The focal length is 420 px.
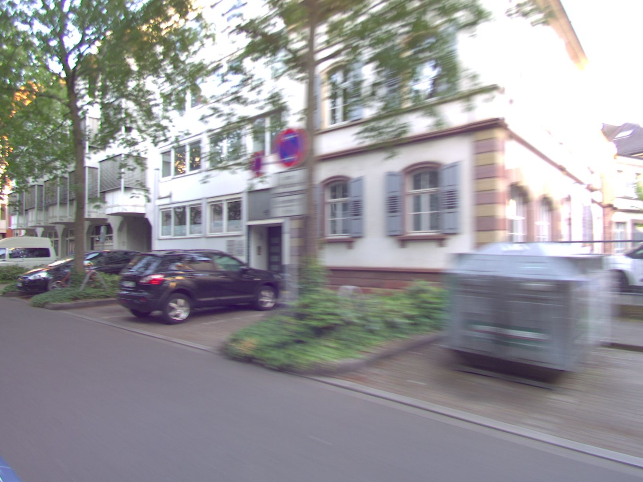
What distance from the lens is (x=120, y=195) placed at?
827 inches

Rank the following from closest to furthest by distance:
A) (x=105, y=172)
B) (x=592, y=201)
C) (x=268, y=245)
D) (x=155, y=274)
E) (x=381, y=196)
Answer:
(x=155, y=274)
(x=381, y=196)
(x=268, y=245)
(x=592, y=201)
(x=105, y=172)

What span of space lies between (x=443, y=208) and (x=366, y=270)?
115 inches

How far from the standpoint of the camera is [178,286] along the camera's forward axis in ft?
29.4

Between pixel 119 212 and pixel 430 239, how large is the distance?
16.7 metres

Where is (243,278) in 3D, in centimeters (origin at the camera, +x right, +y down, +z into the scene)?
(-196, 91, 1042)

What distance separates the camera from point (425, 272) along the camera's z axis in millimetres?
11329

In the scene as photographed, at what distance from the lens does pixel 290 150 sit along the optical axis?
5.91m

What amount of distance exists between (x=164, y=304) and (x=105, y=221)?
1925cm

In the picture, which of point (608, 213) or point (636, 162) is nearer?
point (608, 213)

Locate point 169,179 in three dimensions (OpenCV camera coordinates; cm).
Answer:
(-748, -294, 2038)

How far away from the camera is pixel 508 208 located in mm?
10522

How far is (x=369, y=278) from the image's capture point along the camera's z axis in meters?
12.5

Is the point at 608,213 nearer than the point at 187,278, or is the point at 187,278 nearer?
the point at 187,278

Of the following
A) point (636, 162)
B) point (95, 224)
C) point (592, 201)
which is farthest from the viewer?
point (636, 162)

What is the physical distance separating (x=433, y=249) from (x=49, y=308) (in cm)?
1067

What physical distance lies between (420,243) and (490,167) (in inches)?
103

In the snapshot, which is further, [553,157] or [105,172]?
[105,172]

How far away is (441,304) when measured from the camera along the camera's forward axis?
25.7 ft

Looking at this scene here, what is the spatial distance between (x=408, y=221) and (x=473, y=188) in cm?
201

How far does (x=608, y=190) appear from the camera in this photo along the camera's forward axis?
27.3 m

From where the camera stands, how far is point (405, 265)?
1178 centimetres

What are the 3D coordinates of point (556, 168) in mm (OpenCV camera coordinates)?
(8384, -2508, 15103)
